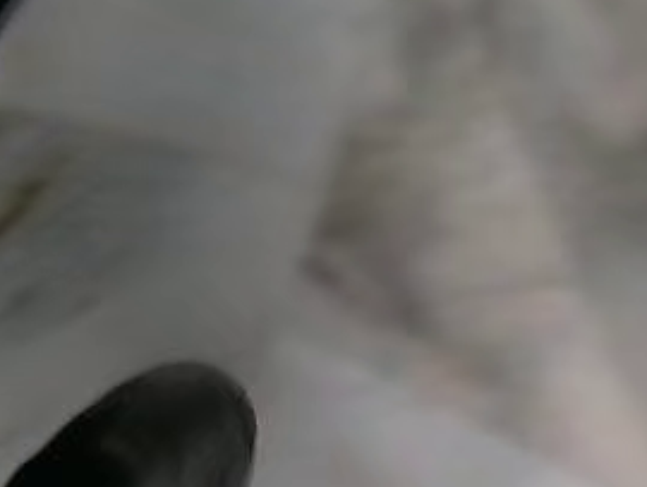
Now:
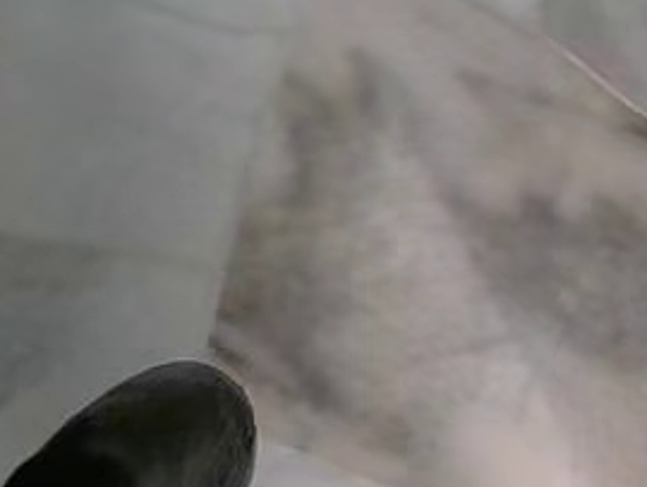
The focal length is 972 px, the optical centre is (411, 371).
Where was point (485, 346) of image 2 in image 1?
[591, 285]
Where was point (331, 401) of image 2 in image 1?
[425, 328]
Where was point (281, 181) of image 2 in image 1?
[390, 93]
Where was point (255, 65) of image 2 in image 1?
out of view
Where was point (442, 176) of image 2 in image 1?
[561, 100]
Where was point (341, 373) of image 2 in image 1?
[438, 301]
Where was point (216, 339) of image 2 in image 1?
[312, 256]
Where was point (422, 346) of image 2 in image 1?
[526, 280]
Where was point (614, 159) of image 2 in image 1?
out of view
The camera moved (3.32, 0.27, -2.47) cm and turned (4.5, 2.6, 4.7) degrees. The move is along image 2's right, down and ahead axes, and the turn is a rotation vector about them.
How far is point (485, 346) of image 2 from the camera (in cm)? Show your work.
In image 1: (591, 285)
Lens distortion: small
Without the rotation = (591, 285) rotated by (-4.5, -2.6, -4.7) degrees = (541, 349)
Disparity in x = 541 - 485 = 56 px
Pixels from centre = 541 - 411 = 130 px
Depth = (focal length * move right - pixels from centre * move ahead) / disparity = (972 * 3.32 - 130 * (-2.47)) / 56 = (3227.04 - (-321.1)) / 56 = 3548.14 / 56 = 63.4 cm
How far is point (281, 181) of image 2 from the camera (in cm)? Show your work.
In image 1: (390, 93)
Lens distortion: small
Without the rotation = (390, 93) rotated by (-4.5, -2.6, -4.7) degrees = (327, 178)
Disparity in x = 327 - 281 = 46 px
Pixels from centre = 327 - 411 = -84 px
Depth = (focal length * move right - pixels from centre * move ahead) / disparity = (972 * 3.32 - (-84) * (-2.47)) / 46 = (3227.04 - 207.48) / 46 = 3019.56 / 46 = 65.6 cm
